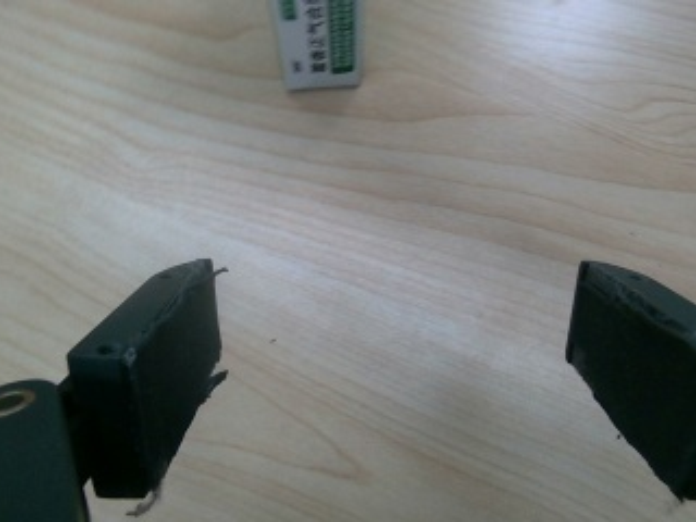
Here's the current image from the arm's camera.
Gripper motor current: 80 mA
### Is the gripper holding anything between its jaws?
No, nothing

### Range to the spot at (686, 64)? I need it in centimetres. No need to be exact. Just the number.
18

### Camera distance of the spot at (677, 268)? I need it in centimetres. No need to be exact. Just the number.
15

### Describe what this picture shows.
Two dark gripper fingers are open above a pale wood-grain surface, with a small white and green printed box partly visible at the top edge.

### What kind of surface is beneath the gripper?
A light wood-grain surface

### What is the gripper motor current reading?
The gripper motor current is 80 mA.

